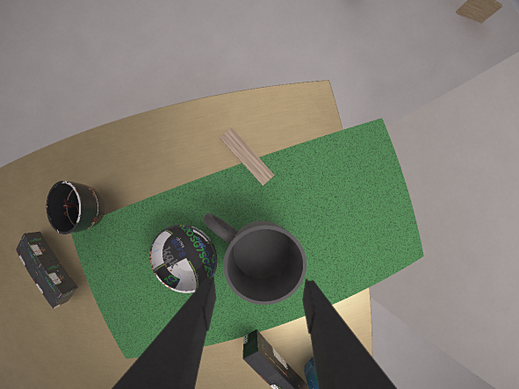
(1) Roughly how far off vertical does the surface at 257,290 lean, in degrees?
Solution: 1
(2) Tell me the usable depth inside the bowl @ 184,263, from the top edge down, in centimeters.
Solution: 2.9
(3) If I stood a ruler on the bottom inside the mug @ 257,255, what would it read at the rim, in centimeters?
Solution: 7.2
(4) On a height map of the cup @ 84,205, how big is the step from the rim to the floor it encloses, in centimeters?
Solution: 5.9
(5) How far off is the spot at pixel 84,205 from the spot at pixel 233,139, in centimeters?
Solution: 20.4
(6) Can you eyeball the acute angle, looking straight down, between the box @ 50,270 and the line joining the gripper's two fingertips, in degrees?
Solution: 44
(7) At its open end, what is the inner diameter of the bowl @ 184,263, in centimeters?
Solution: 7.7
